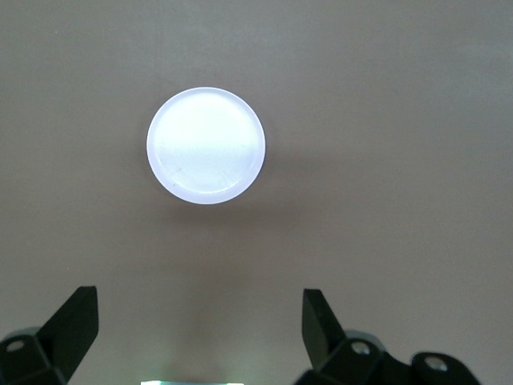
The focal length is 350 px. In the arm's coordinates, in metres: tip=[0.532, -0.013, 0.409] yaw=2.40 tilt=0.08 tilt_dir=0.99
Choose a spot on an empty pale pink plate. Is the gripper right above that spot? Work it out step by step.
Empty pale pink plate: at (205, 145)
Spot straight below the gripper: (213, 158)
Gap right in the image ≈ -0.013 m
Gap up in the image ≈ 0.020 m
Image right, in the arm's axes = (cos(yaw), sin(yaw)) = (cos(2.40), sin(2.40)) = (-0.737, 0.675)
Image up, in the arm's axes = (-sin(yaw), cos(yaw)) = (-0.675, -0.737)
Move = gap right × image right + gap up × image up = -0.013 × (-0.737, 0.675) + 0.020 × (-0.675, -0.737) = (-0.004, -0.024) m
Goal = tip + move = (0.532, -0.013) + (-0.004, -0.024) = (0.528, -0.037) m
Length of the move = √((-0.004)² + (-0.024)²) = 0.024 m
Lined up (within 0.02 m)? 0.024 ≥ 0.02, so no
